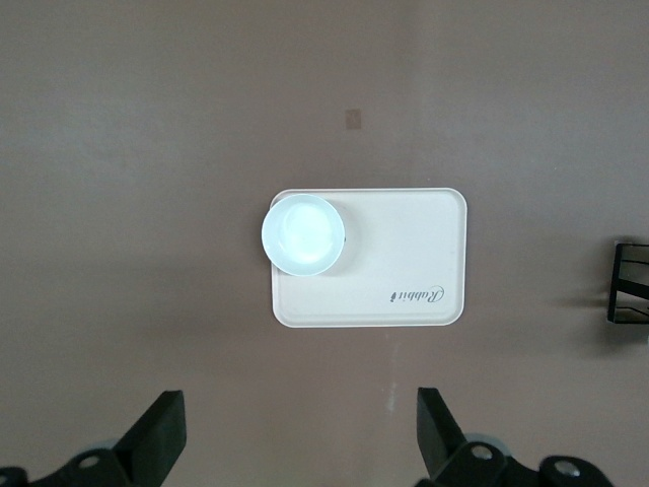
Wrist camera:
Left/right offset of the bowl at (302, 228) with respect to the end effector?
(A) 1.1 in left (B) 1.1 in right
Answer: (A) 1.1 in left
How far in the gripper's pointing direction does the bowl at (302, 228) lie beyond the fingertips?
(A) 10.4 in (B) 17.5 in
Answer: (B) 17.5 in
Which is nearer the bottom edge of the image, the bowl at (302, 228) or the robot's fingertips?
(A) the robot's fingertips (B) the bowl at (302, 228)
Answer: (A) the robot's fingertips
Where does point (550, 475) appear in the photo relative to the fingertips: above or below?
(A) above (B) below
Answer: (B) below
